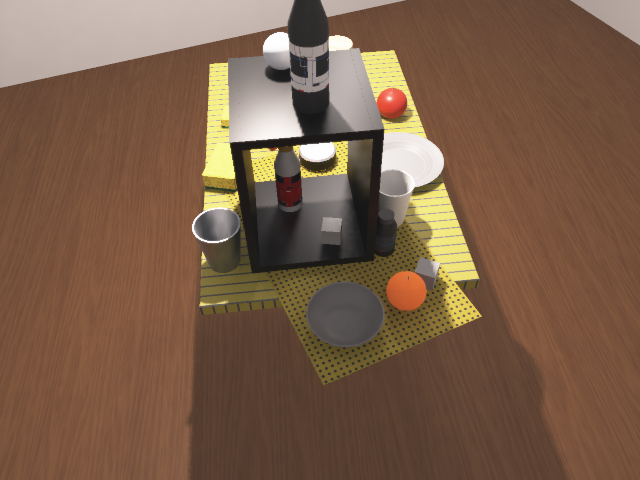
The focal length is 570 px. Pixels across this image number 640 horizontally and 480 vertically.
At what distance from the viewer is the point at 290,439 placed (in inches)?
68.68

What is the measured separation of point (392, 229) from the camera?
3.517 ft

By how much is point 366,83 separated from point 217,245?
38.5 centimetres

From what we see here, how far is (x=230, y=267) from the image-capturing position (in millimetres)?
1096

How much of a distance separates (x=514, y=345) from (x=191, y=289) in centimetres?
117.4

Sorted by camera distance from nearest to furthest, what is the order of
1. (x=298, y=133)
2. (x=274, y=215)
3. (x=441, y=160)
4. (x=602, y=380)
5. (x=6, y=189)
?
1. (x=298, y=133)
2. (x=274, y=215)
3. (x=441, y=160)
4. (x=602, y=380)
5. (x=6, y=189)

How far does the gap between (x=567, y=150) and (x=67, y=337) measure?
225.4 cm

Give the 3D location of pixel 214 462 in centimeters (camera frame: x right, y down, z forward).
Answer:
(-31.5, 66.4, 170.2)

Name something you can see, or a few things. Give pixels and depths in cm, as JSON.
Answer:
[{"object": "cup", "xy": [218, 230], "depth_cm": 110.9}, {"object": "can", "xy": [317, 156], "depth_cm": 127.5}, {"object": "bowl", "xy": [345, 314], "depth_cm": 102.8}, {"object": "cube", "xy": [428, 272], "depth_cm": 104.4}]

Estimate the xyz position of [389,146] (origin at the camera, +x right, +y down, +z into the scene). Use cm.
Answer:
(16.3, -22.0, 134.0)

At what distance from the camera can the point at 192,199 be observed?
96.84 inches

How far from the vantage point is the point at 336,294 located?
104.4 cm

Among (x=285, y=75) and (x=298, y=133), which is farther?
(x=285, y=75)

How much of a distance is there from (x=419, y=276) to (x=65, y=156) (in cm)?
219.2

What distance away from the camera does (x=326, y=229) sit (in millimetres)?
1100

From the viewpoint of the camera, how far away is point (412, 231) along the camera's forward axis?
1.166m

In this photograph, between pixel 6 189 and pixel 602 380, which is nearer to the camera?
pixel 602 380

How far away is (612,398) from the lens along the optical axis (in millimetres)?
1814
